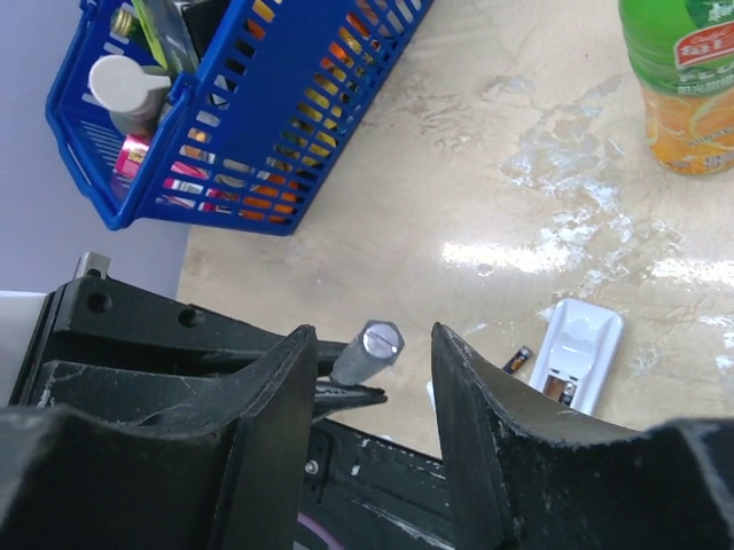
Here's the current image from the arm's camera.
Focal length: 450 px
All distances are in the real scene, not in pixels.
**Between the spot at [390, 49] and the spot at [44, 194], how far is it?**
45.5 cm

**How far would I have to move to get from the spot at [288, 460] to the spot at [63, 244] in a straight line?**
61.9 cm

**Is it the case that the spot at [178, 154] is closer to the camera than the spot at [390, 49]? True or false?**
True

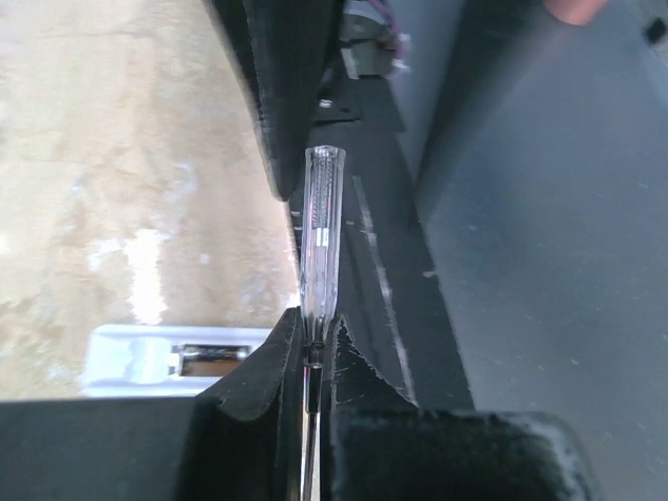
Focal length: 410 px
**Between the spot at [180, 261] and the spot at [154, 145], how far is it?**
10.9 cm

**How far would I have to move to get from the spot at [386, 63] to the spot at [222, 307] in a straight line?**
30.1 cm

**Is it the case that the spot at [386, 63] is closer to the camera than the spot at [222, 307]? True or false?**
False

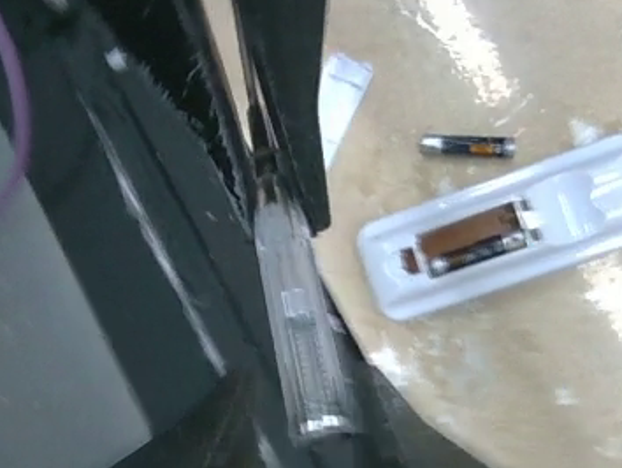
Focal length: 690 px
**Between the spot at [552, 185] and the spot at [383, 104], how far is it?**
9.1 cm

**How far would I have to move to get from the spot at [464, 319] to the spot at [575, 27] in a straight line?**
14.5 cm

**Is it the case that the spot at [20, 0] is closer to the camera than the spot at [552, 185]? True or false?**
False

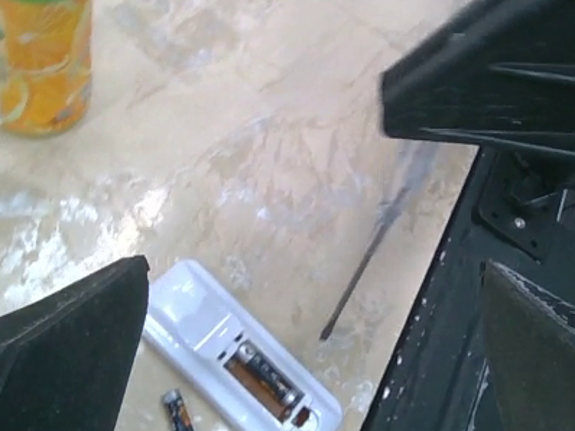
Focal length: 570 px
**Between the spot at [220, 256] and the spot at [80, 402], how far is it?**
24.4 cm

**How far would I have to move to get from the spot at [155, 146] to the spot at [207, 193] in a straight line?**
4.5 cm

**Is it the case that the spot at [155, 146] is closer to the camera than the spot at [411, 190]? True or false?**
True

